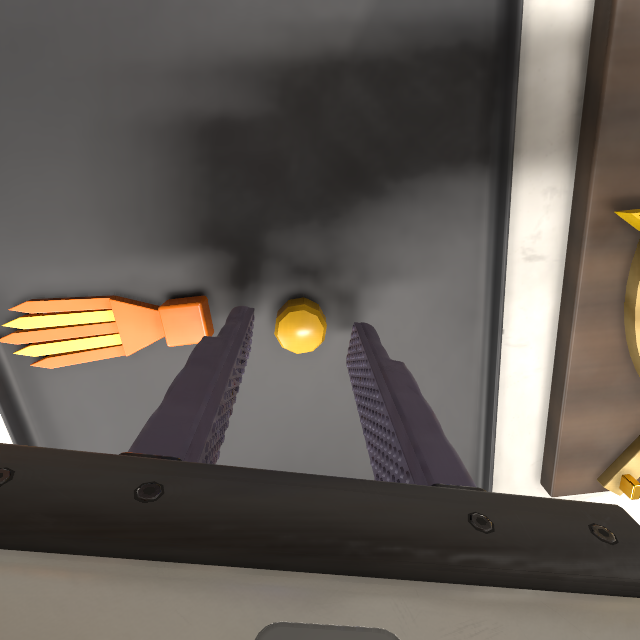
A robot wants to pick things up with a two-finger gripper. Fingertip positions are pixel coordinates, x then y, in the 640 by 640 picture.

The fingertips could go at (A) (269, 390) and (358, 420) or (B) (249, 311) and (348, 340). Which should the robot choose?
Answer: B

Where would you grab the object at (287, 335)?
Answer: [[255, 323], [344, 323]]

